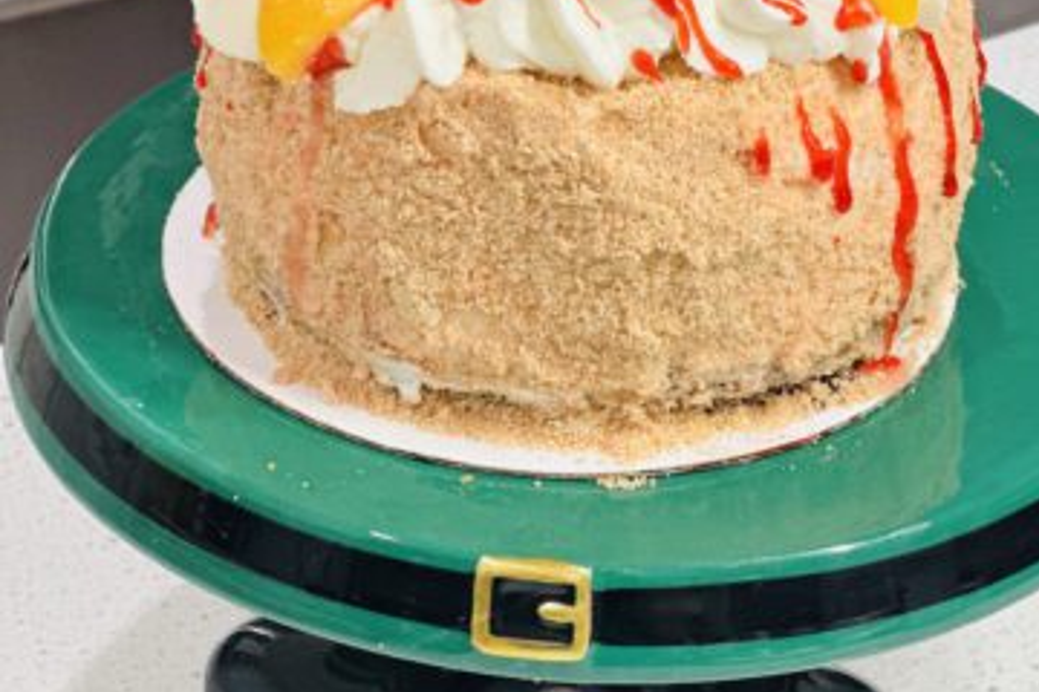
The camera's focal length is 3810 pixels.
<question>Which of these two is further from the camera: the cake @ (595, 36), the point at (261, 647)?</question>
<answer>The point at (261, 647) sits farther back.</answer>
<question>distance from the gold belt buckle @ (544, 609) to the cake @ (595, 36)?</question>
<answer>About 11.8 centimetres, straight-line.</answer>
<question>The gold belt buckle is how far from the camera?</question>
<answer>76.6 centimetres or so.</answer>
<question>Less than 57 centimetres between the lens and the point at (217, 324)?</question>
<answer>no</answer>
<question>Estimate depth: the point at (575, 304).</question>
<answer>Depth: 80.4 centimetres.</answer>
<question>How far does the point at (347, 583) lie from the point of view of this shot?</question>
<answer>Somewhere near 77.7 centimetres.</answer>
